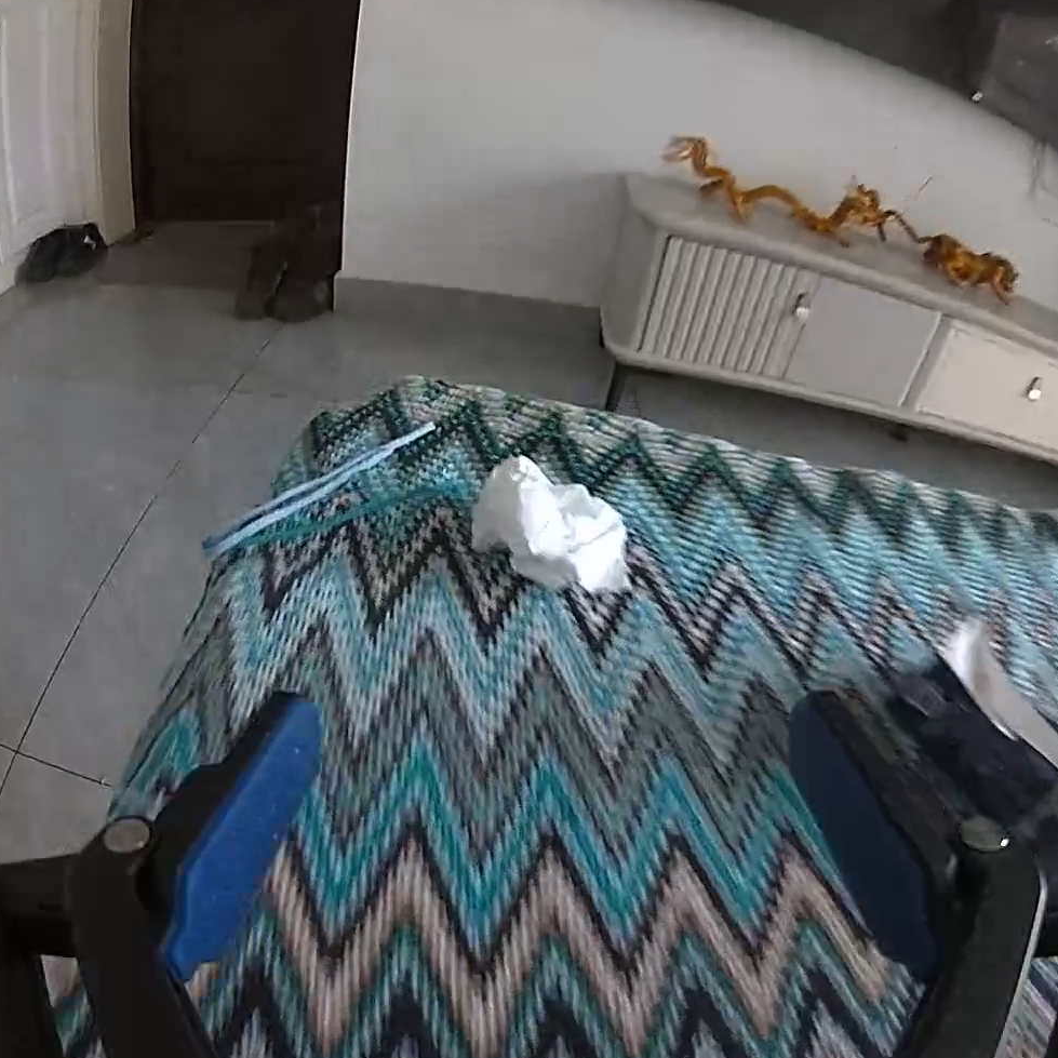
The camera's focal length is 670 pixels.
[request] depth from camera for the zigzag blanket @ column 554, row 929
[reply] 166 millimeters
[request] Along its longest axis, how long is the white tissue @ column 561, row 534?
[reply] 66 millimeters
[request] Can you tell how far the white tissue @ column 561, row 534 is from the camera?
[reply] 256 millimeters
